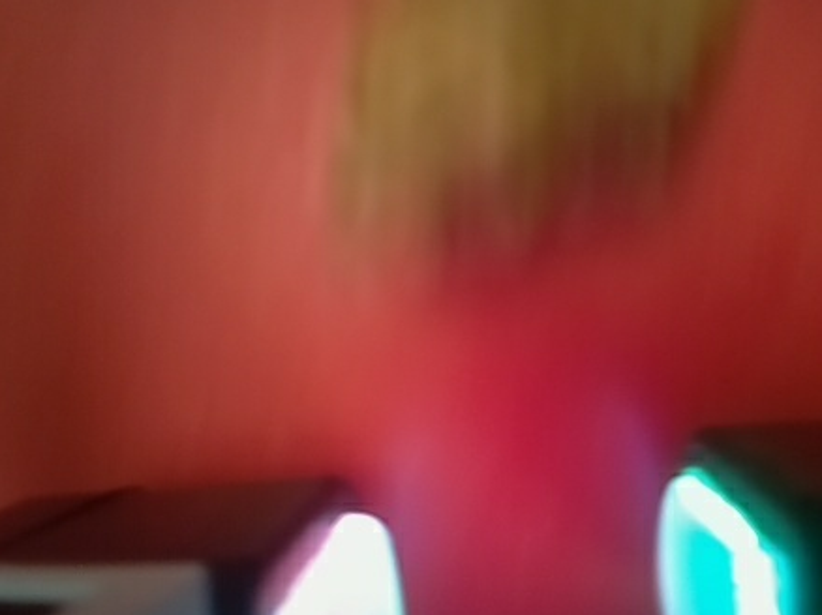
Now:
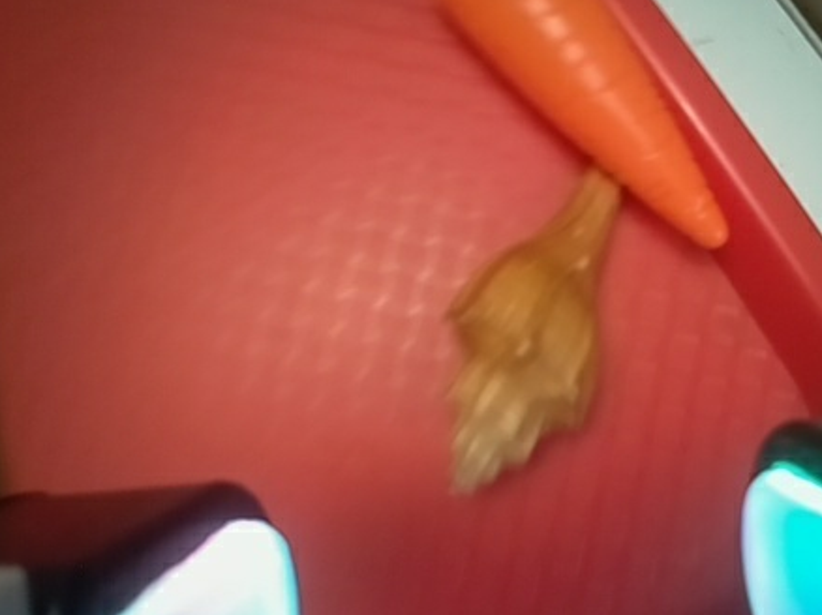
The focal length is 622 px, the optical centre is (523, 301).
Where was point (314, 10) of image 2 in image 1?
out of view
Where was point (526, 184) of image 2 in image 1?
out of view
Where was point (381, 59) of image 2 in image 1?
out of view
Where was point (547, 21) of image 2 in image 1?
out of view
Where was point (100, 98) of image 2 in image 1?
out of view
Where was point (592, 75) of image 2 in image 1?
out of view
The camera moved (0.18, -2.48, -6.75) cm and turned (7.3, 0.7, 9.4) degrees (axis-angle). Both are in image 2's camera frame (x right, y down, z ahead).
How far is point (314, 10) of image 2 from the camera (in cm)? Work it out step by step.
Same point in image 1: out of view, so can't triangulate
Depth by eye ≈ 15.1 cm
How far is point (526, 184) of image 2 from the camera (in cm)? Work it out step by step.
Same point in image 1: out of view, so can't triangulate
Depth by eye ≈ 14.6 cm
